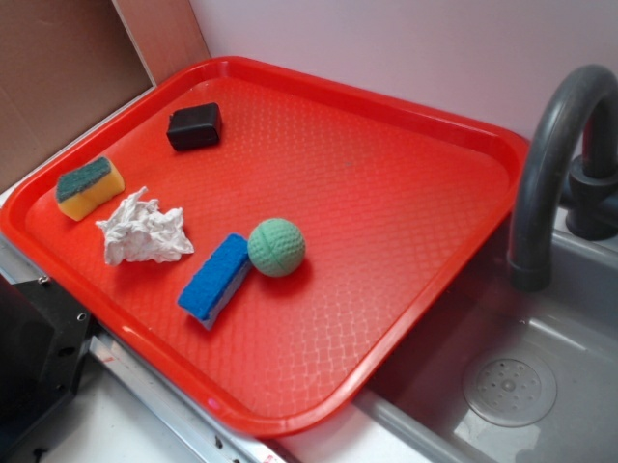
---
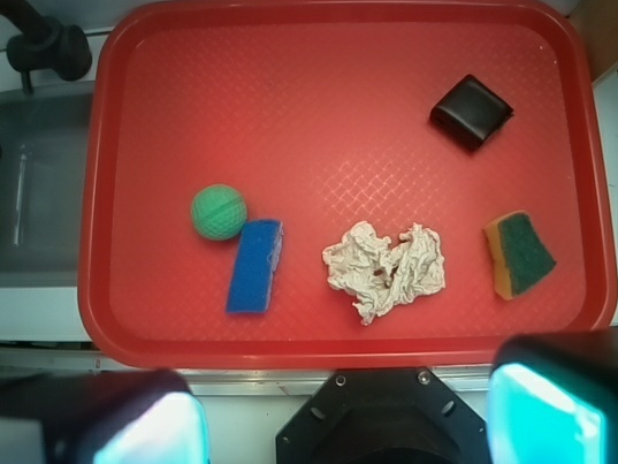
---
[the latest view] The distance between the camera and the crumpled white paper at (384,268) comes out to 27.3 cm.
